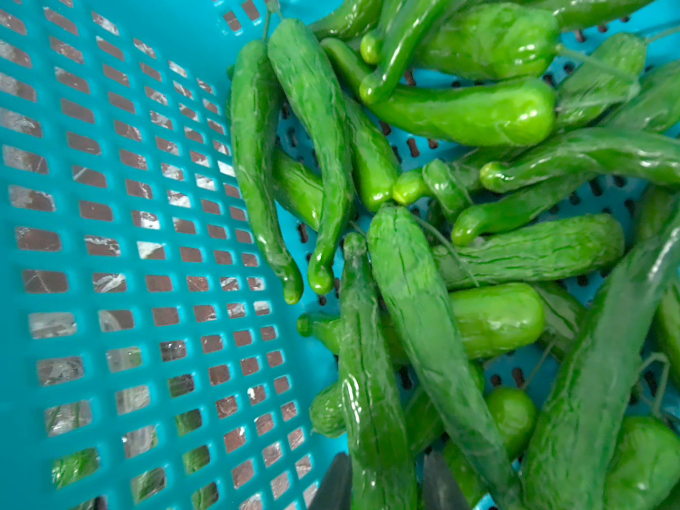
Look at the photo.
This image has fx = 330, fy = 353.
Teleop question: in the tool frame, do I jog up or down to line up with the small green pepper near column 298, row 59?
up
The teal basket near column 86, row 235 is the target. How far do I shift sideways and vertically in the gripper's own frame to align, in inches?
left: 3.7 in and up: 2.2 in
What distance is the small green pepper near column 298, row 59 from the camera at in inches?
5.2 in
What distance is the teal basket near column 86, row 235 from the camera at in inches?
3.9 in
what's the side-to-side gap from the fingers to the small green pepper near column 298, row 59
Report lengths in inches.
left: 1.4 in
